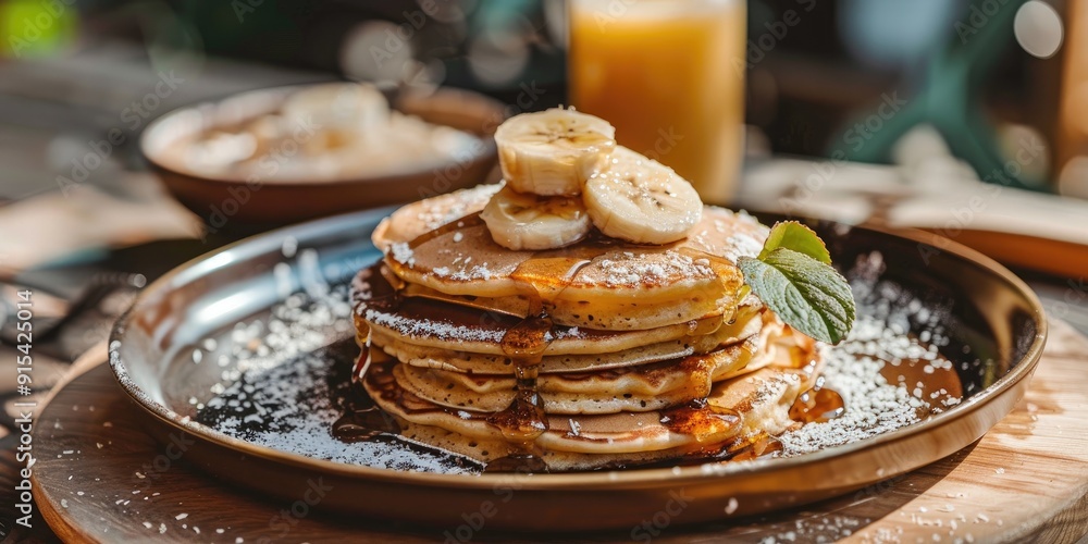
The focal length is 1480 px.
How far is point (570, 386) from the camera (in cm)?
40.8
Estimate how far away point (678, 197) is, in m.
0.433
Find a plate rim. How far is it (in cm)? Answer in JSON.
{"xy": [566, 480], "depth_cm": 33.7}
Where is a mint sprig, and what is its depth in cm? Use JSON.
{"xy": [801, 283], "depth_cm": 40.6}
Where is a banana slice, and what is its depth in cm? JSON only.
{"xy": [553, 150], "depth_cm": 42.6}
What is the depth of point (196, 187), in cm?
59.6
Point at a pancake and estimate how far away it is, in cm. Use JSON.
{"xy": [573, 340], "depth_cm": 40.5}
